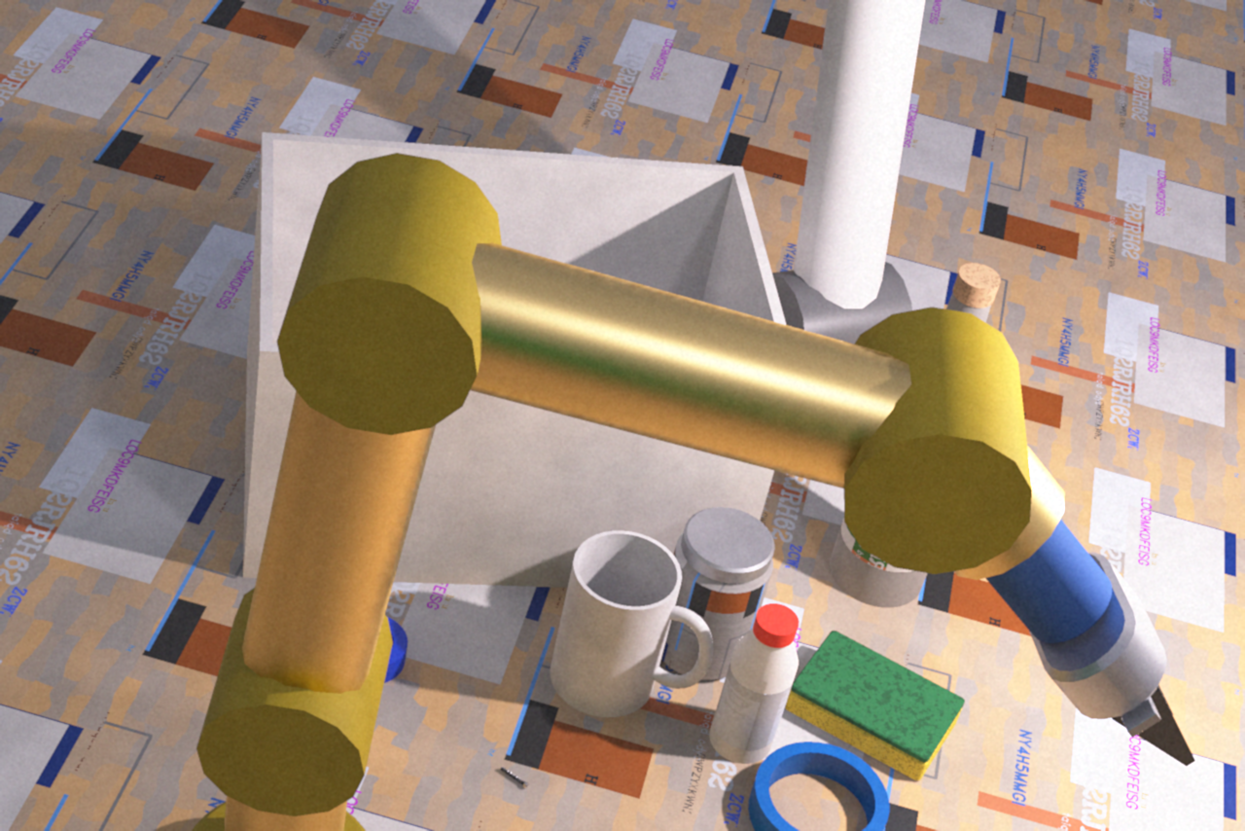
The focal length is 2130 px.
For this image, determine the depth of the mug at [618, 637]. (in m) Answer in a sentence. Answer: The camera depth at the mug at [618, 637] is 1.48 m.
For this image, determine the depth of the sponge at [874, 704]. (in m) Answer in a sentence. Answer: The camera depth at the sponge at [874, 704] is 1.55 m.
For this image, determine the depth of the bottle at [757, 686]. (in m) Answer in a sentence. Answer: The camera depth at the bottle at [757, 686] is 1.47 m.
For this image, determine the depth of the surface at [281, 829]. (in m) Answer in a sentence. Answer: The camera depth at the surface at [281, 829] is 1.27 m.
For this image, determine the depth of the jar at [719, 584]. (in m) Answer in a sentence. Answer: The camera depth at the jar at [719, 584] is 1.51 m.
For this image, determine the depth of the surface at [552, 499]. (in m) Answer in a sentence. Answer: The camera depth at the surface at [552, 499] is 1.57 m.
Looking at this photo, what's the depth of the surface at [541, 643] in m? Answer in a sentence. Answer: The z-distance from the camera to the surface at [541, 643] is 1.58 m.
Report the point-to-point distance between the sponge at [874, 704] and the jar at [719, 584]. (in m) Answer in a sentence. Answer: In the real scene, the sponge at [874, 704] and the jar at [719, 584] are separated by 0.15 m, point to point.
